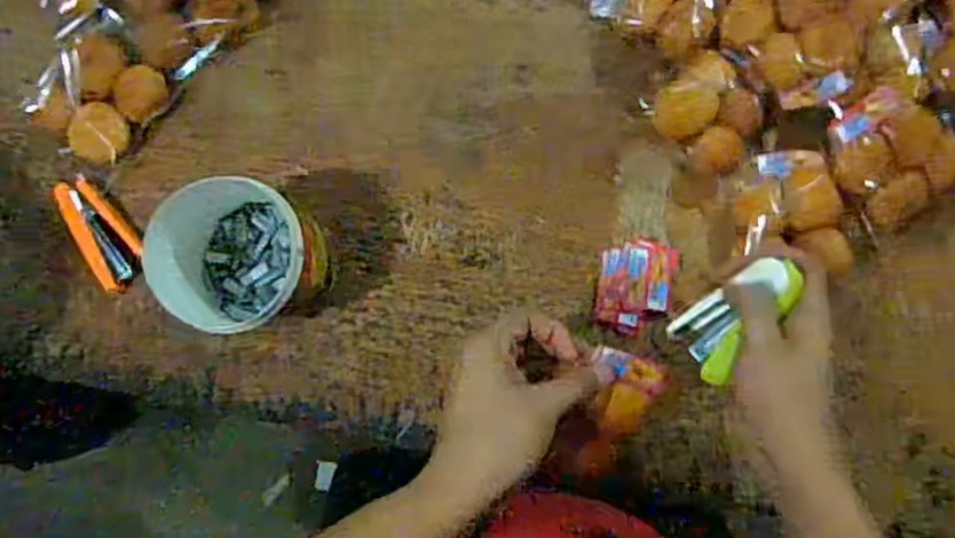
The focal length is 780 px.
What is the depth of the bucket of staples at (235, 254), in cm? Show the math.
Endpoints: (141, 257), (328, 257)
Actual span ≈ 14.5 cm
Span in the image = 328 − 141 = 187 px
Depth = focal length × actual span ÷ span in the image = 780 × 14.5 ÷ 187 = 60.5 cm
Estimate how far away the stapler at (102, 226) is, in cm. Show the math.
Endpoints: (64, 182), (125, 291)
Actual span ≈ 10.5 cm
Span in the image = √((125 − 64)² + (291 − 182)²) = 125 px
Depth = focal length × actual span ÷ span in the image = 780 × 10.5 ÷ 125 = 65.5 cm
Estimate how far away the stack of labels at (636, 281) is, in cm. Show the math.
Endpoints: (635, 239), (635, 333)
Actual span ≈ 7.8 cm
Span in the image = 333 − 239 = 94 px
Depth = focal length × actual span ÷ span in the image = 780 × 7.8 ÷ 94 = 64.7 cm
